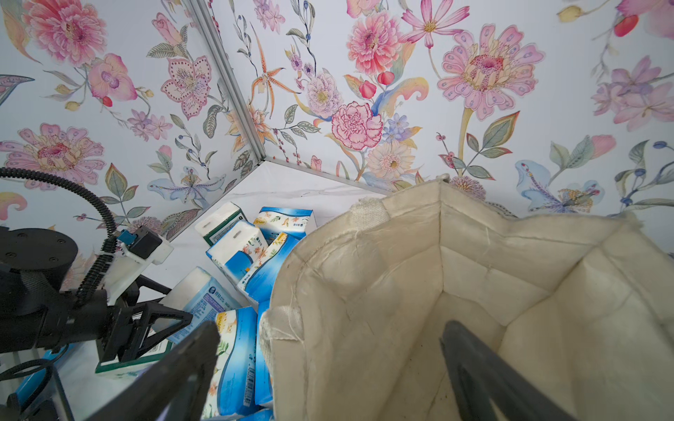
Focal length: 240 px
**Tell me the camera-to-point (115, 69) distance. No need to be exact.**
Roughly 0.56 metres.

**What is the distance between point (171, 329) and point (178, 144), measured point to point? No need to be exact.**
My estimate is 0.55 metres.

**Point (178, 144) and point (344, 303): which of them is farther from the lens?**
The more distant is point (178, 144).

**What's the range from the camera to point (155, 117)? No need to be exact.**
It's about 0.64 metres away.

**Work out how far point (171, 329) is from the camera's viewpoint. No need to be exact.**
About 0.33 metres from the camera.

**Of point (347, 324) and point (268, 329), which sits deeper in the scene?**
Looks like point (347, 324).

